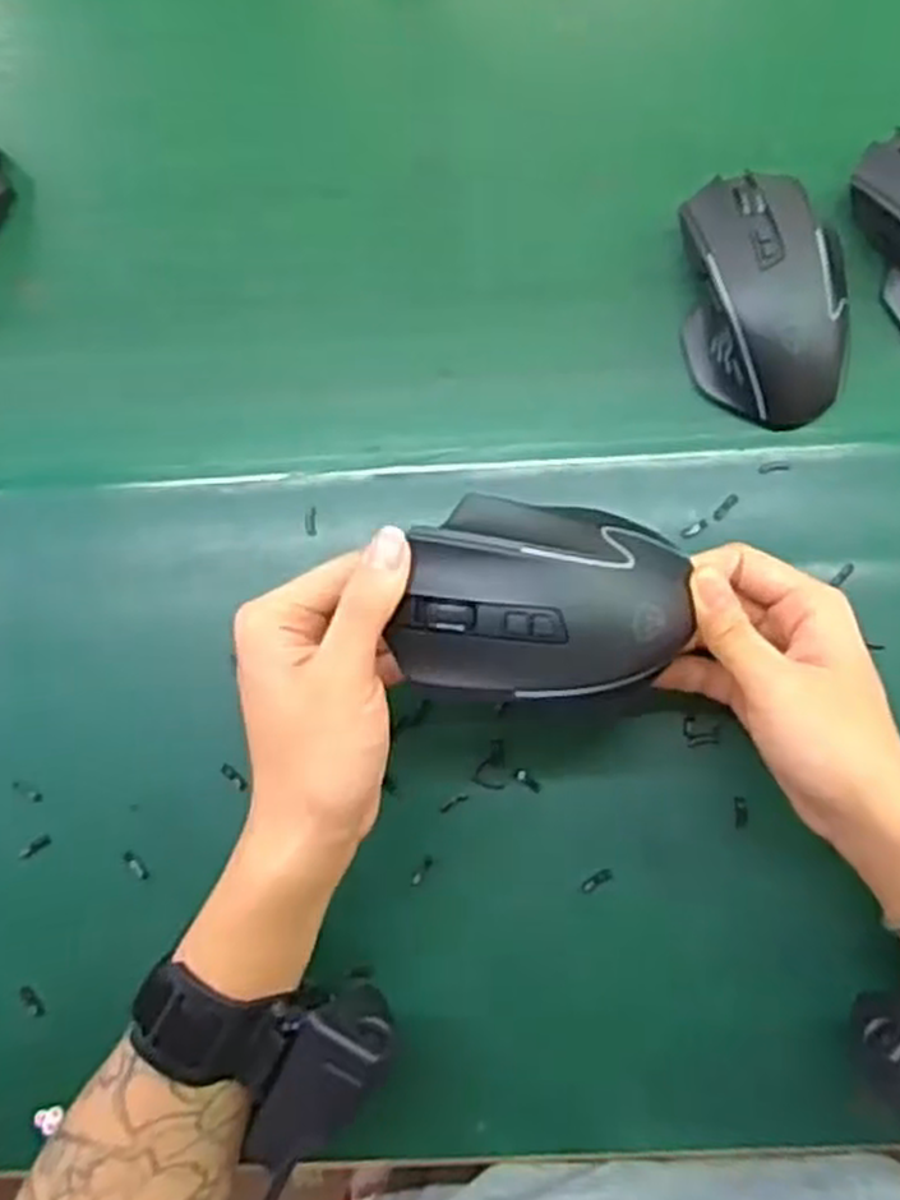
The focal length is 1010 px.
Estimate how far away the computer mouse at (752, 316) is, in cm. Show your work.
Edge pixels: (762, 173), (769, 429)
Physical size ≈ 11.7 cm
Size in pixels = √((769 − 762)² + (429 − 173)²) = 256 px
Depth = focal length × physical size ÷ size in pixels = 1010 × 11.7 ÷ 256 = 46.2 cm
